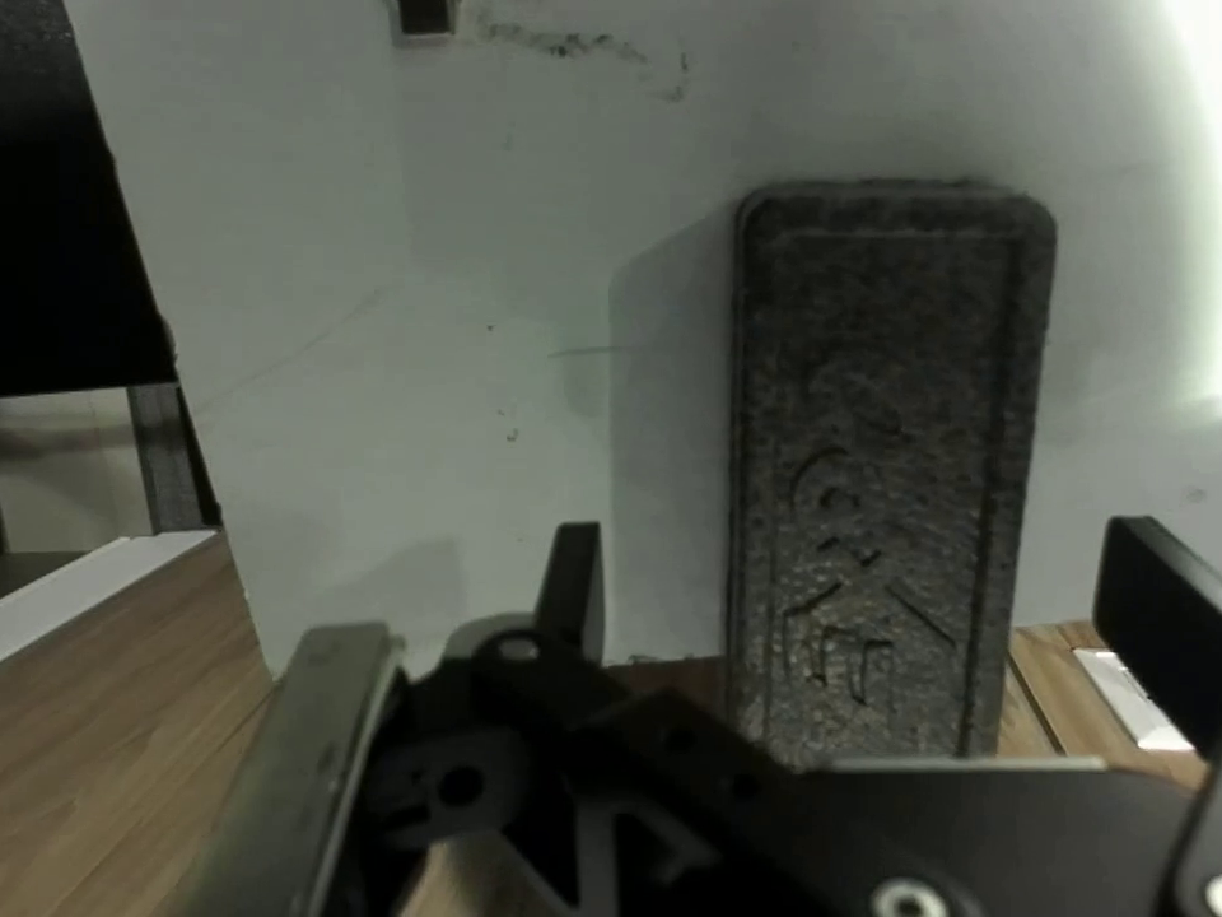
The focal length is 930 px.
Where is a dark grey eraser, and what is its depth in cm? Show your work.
Position in the image: (887, 447)
Edge pixels: (729, 467), (1027, 481)
Size in pixels = sqrt((1027 - 729)**2 + (481 - 467)**2) = 298 px
Actual size ~ 5.5 cm
Depth = focal length * actual size / size in pixels = 930 * 5.5 / 298 = 17.2 cm
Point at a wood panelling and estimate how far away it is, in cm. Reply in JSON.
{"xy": [68, 713], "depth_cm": 74.9}
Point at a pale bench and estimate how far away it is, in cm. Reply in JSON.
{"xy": [448, 320], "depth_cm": 18.8}
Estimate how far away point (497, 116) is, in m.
0.18
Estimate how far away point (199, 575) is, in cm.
105.9
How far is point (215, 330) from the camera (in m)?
0.19
